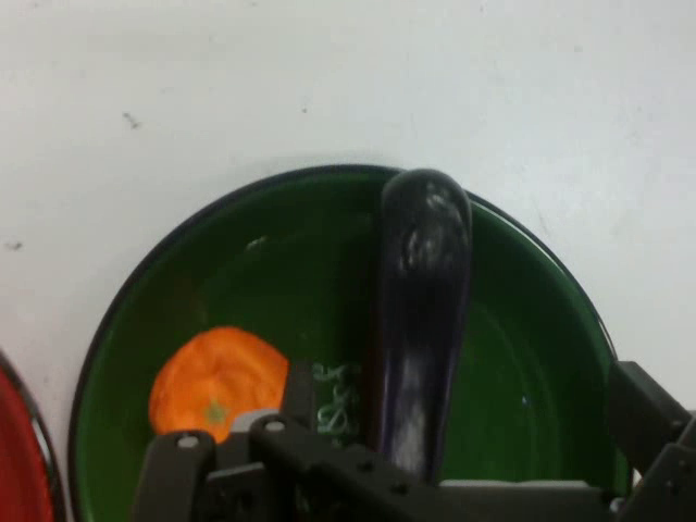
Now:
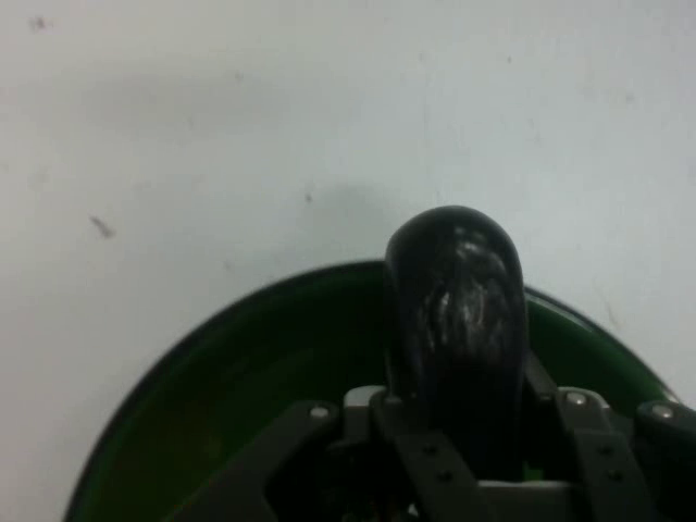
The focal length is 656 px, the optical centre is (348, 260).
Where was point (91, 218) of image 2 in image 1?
[124, 113]
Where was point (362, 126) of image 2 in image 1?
[354, 55]
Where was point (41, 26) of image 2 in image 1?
out of view
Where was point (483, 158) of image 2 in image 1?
[452, 89]
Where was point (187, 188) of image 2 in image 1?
[204, 94]
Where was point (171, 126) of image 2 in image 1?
[193, 41]
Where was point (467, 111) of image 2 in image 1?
[442, 49]
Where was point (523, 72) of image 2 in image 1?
[493, 20]
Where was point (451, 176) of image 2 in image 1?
[424, 102]
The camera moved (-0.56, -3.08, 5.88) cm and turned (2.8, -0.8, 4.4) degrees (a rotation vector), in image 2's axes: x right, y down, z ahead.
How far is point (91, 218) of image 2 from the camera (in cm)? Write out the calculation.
Same point in image 1: (124, 113)
Lens distortion: small
Corrected for the turn = (124, 113) rotated by (-2.8, 0.8, -4.4) degrees = (127, 164)
Shift in y = 164 - 218 = -54 px
Pixels from centre = 164 - 260 = -96 px
Depth = (focal length × move down - pixels from centre × move ahead) / shift = (656 × (-3.08) - (-96) × 5.88) / (-54) = (-2020.48 - (-564.48)) / (-54) = -1456 / (-54) = 27.0 cm
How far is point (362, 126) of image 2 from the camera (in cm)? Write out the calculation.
Same point in image 1: (354, 55)
Lens distortion: small
Corrected for the turn = (354, 55) rotated by (-2.8, 0.8, -4.4) degrees = (349, 89)
Shift in y = 89 - 126 = -37 px
Pixels from centre = 89 - 260 = -171 px
Depth = (focal length × move down - pixels from centre × move ahead) / shift = (656 × (-3.08) - (-171) × 5.88) / (-37) = (-2020.48 - (-1005.48)) / (-37) = -1015 / (-37) = 27.4 cm
